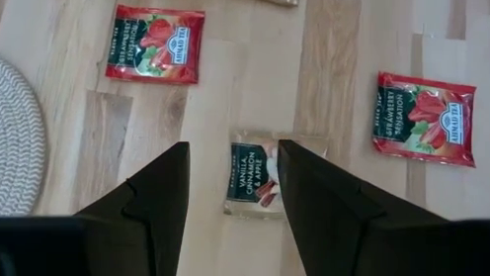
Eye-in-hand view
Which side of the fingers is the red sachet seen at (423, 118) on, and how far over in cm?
Lining my fingers up with the red sachet seen at (423, 118) takes a sideways move of 15.9 cm to the right.
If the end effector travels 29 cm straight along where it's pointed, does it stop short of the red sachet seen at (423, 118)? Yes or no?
No.
